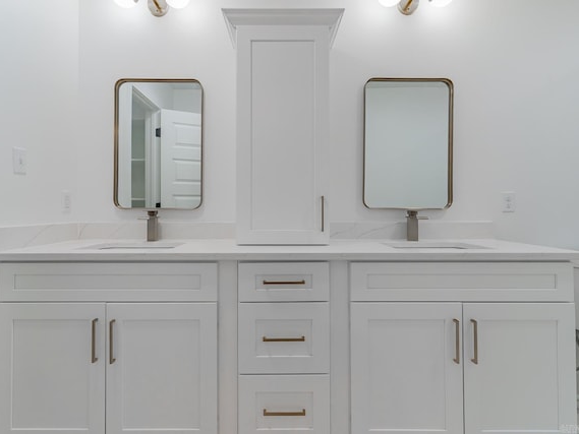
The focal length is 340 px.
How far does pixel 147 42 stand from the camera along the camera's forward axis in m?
1.92

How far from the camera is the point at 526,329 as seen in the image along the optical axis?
137 cm

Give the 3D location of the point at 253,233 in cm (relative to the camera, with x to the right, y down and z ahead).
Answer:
(-17, 8, 160)

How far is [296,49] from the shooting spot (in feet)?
5.19

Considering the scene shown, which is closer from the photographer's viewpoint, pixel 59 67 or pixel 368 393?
pixel 368 393

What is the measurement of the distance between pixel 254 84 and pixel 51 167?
1119 mm

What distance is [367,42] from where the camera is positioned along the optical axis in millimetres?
1952

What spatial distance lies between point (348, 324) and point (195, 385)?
651 millimetres

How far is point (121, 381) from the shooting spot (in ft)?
4.36

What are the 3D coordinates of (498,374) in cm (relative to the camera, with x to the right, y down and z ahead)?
(82, 62, 137)

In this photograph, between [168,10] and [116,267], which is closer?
[116,267]

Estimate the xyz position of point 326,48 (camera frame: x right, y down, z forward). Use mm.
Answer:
(168, -778, 1587)

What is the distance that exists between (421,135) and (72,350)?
196 cm

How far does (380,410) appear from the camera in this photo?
4.49 feet

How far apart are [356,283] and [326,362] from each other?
1.11ft

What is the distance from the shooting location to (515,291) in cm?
137

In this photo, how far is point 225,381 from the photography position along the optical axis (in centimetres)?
136

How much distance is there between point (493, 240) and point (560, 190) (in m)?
0.48

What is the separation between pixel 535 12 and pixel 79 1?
2573mm

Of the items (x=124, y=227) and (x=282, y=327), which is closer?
(x=282, y=327)

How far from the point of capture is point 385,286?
1.38 metres
